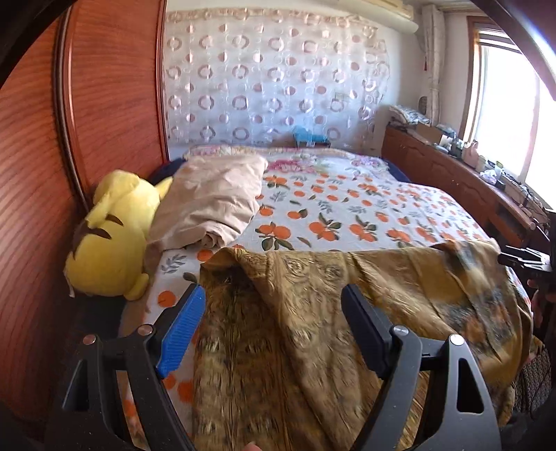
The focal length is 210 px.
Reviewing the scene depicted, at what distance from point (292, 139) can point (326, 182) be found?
172.1 centimetres

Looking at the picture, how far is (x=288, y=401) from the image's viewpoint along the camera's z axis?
122mm

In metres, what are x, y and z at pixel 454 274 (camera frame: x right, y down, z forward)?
(0.233, 0.052, 0.199)

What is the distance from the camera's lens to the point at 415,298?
0.604 feet

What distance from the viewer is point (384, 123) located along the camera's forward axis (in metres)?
1.818

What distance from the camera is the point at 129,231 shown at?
0.420 meters

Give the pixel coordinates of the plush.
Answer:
(108,236)

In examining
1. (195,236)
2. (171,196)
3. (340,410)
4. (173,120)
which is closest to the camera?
(340,410)

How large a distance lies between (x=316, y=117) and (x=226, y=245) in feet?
6.504

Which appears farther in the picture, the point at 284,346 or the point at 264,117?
the point at 264,117

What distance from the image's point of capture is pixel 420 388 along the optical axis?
0.379 ft

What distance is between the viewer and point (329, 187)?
0.390 meters

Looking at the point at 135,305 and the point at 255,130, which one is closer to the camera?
the point at 135,305

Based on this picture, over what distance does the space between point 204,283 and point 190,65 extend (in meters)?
2.006

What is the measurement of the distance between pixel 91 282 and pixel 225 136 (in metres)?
1.823

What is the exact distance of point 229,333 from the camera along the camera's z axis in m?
0.167

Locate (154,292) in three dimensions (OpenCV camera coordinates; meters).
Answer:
(-0.121, 0.061, 0.191)

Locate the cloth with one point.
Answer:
(313,330)

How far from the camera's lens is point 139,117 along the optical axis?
0.699 metres
